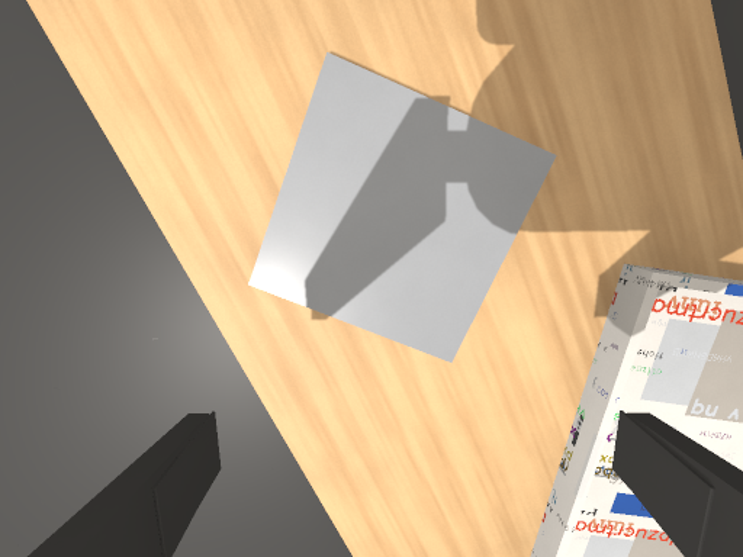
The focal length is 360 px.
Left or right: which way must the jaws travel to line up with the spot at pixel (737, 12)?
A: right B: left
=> A
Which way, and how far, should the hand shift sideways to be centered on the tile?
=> Left by 0.3 cm
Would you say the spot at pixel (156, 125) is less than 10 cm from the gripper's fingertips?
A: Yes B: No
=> B
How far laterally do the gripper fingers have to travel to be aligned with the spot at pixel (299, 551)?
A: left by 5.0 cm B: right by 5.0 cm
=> A
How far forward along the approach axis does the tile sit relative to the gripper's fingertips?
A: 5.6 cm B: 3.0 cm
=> A
